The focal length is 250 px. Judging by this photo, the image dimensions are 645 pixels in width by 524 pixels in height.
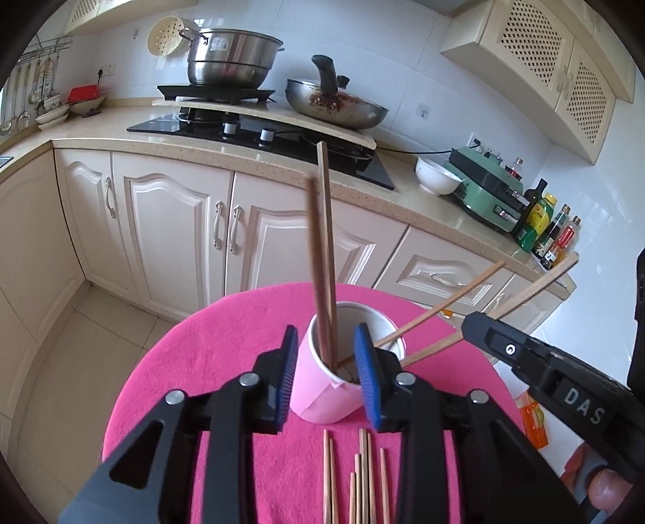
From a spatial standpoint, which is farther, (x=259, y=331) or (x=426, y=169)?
(x=426, y=169)

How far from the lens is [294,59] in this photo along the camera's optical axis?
70.5 cm

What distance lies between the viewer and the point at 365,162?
2.173ft

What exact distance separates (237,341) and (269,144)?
19.02 inches

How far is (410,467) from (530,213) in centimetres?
99.4

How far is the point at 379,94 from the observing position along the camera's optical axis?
2.575 ft

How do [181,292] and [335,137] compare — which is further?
[181,292]

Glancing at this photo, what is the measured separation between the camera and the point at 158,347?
0.716ft

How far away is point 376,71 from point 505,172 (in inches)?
24.15

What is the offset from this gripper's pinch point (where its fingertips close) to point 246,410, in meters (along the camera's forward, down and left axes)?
(-0.064, 0.010, 0.025)

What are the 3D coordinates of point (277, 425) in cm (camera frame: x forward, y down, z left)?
(6.7, 4.9, 1.5)

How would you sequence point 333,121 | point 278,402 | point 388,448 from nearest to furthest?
1. point 278,402
2. point 388,448
3. point 333,121

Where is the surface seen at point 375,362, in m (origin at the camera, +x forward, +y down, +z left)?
(0.089, 0.036, -0.020)

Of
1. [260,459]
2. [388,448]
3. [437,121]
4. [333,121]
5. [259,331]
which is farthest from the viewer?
[437,121]

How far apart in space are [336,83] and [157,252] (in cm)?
69.0

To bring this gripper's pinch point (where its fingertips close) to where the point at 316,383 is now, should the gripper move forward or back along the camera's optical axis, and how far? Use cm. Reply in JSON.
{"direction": "forward", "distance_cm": 3.8}

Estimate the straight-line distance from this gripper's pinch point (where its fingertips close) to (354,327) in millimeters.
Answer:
90

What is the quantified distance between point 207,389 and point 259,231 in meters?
0.429

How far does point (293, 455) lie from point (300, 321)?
0.166m

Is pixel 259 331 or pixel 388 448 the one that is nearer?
pixel 388 448

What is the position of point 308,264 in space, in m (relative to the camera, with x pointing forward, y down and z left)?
(0.631, -0.015, 0.039)

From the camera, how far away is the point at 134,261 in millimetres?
687

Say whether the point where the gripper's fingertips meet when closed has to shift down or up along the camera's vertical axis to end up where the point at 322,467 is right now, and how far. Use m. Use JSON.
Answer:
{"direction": "down", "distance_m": 0.155}

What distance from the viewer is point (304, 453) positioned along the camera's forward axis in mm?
190

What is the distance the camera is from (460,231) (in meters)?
0.525

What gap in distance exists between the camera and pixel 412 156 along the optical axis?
35.83 inches

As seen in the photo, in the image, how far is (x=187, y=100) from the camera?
488mm
